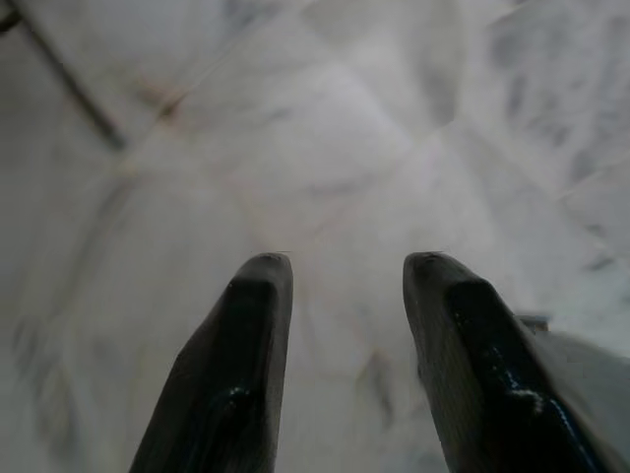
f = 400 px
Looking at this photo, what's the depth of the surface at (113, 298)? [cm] 79.2 centimeters.
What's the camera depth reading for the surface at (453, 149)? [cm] 71.5 centimeters.
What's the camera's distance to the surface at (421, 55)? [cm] 77.2 centimeters.
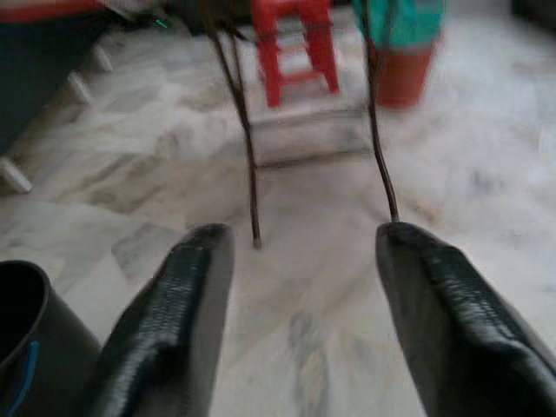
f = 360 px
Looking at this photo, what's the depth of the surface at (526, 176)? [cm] 108.2 centimeters.
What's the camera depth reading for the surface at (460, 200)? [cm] 105.8 centimeters.
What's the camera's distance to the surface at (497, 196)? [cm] 104.8 centimeters.
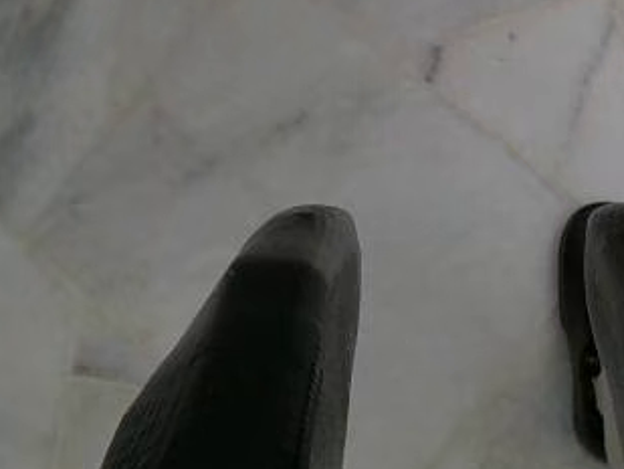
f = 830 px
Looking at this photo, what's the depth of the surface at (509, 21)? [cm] 65.6 centimeters.
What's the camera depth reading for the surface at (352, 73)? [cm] 67.8 centimeters.
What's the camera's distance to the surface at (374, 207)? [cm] 66.7 centimeters.
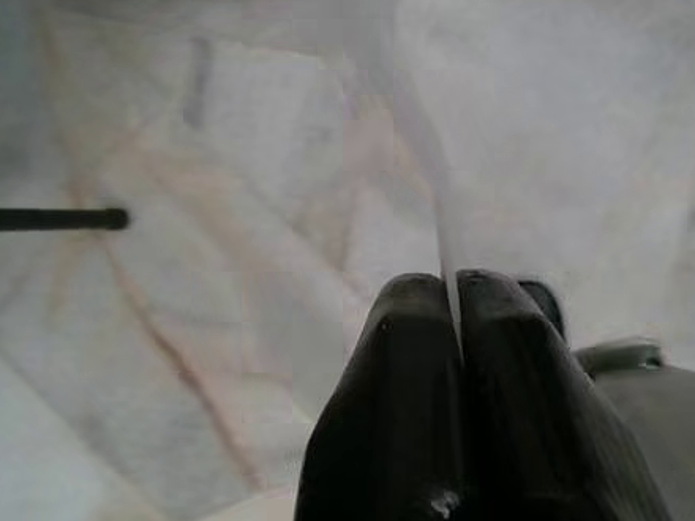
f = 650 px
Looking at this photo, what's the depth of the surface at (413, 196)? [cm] 66.4 centimeters.
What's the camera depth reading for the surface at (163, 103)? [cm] 75.3 centimeters.
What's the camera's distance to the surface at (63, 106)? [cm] 82.5 centimeters.
